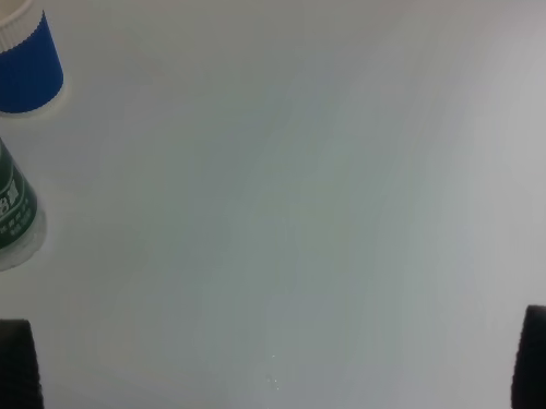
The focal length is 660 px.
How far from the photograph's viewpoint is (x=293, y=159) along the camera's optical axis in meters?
0.426

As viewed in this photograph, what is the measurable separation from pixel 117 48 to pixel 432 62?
231 mm

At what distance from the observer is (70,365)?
1.127 feet

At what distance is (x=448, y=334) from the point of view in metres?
0.349

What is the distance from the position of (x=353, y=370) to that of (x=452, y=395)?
0.049 m

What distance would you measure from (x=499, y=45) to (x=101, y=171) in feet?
0.971

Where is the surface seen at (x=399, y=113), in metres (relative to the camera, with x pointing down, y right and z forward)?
(-0.061, 0.085, 0.448)

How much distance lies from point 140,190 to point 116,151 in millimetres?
39

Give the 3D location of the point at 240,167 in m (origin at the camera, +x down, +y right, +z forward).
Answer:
(-0.024, -0.021, 0.423)

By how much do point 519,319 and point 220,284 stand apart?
0.526ft

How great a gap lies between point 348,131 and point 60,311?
0.694 feet

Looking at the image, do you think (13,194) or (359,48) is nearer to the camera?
(13,194)

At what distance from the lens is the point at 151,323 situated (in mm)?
357

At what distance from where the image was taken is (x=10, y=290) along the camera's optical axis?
1.220 ft

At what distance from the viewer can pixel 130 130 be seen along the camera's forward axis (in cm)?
44.6

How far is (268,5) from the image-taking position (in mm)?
524

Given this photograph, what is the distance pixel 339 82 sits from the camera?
18.47 inches

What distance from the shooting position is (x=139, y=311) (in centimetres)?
36.1

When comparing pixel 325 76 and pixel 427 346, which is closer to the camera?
pixel 427 346

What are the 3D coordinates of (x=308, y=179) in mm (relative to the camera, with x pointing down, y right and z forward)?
(-16, 22, 415)
